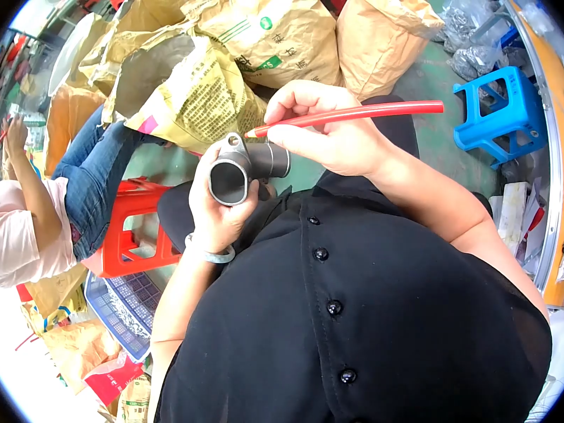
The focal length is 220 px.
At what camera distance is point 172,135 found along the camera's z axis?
45.4 cm

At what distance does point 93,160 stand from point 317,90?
0.61 metres

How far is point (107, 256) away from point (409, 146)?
94.7 centimetres

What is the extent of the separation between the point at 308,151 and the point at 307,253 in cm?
7.7

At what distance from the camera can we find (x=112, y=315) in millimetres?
858

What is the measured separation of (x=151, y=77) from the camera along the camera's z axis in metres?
0.52

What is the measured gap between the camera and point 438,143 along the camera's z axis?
2.646 feet

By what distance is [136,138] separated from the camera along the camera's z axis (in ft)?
1.71

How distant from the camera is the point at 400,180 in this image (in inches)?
7.04

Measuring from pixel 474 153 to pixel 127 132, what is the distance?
149.0 cm

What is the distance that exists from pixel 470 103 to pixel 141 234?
5.895 feet

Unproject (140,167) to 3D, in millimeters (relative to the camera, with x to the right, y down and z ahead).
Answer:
(-797, -247, 1007)

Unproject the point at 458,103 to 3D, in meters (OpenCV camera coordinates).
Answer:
(0.947, -0.579, 0.756)

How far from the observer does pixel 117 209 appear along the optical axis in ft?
1.89

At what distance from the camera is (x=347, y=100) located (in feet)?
0.47

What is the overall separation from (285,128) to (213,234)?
13.8 cm

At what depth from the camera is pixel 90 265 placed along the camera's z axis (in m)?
0.83

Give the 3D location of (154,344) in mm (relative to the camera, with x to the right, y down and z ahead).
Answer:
(-191, 198, 235)
